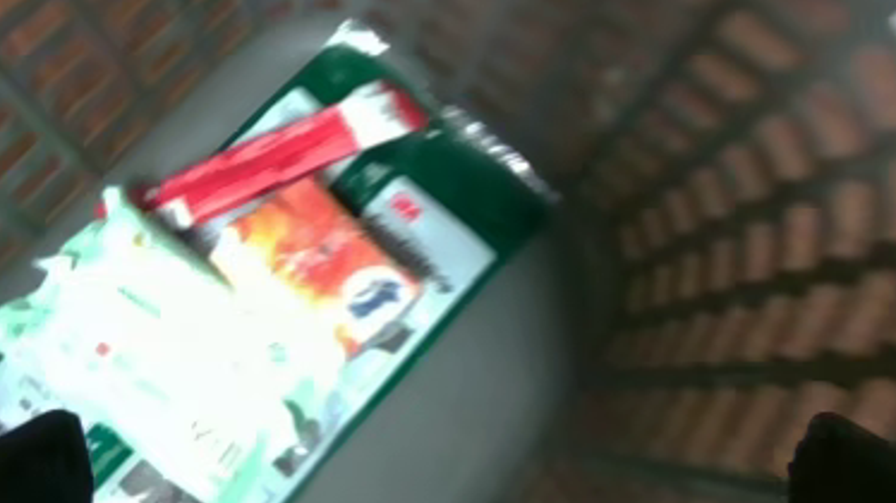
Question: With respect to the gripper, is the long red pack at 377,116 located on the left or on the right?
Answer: left

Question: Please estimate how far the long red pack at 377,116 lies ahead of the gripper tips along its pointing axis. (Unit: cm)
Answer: 27.9

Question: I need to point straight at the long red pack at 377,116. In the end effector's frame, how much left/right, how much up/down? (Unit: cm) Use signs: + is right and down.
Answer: -2.8, 6.5

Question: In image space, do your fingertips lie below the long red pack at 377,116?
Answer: yes

